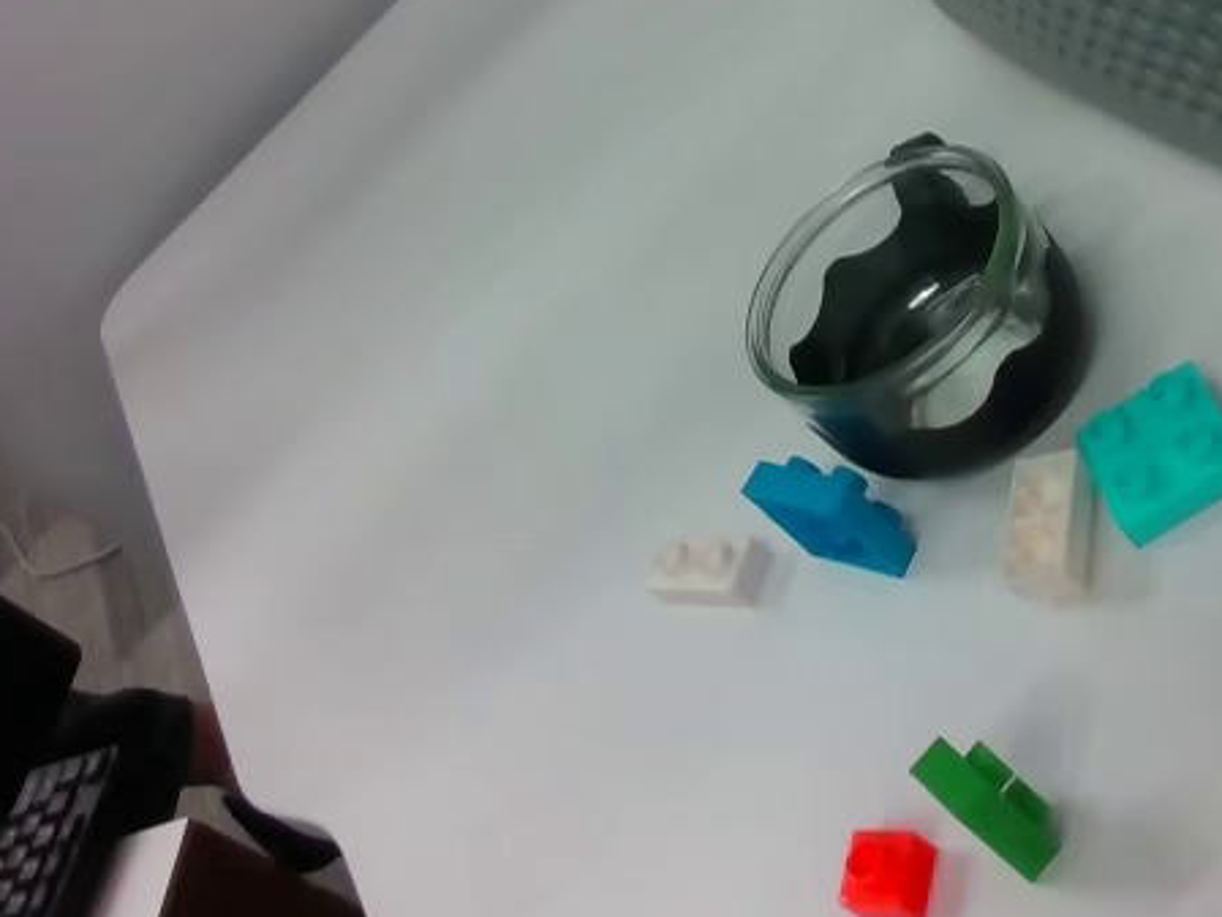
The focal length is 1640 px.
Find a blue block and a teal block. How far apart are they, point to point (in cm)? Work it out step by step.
Blue block: at (826, 510), depth ≈ 38.4 cm
Teal block: at (1163, 453), depth ≈ 35.9 cm
Difference across the image ≈ 7.5 cm
Depth difference = 38.4 − 35.9 = 2.5 cm
Distance = √(difference across the image² + depth difference²) = √(7.5² + 2.5²) = 7.9 cm
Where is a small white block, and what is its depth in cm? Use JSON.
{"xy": [698, 570], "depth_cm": 43.4}
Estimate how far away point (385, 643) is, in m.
0.504
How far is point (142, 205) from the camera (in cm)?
82.5
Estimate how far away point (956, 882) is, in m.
0.338
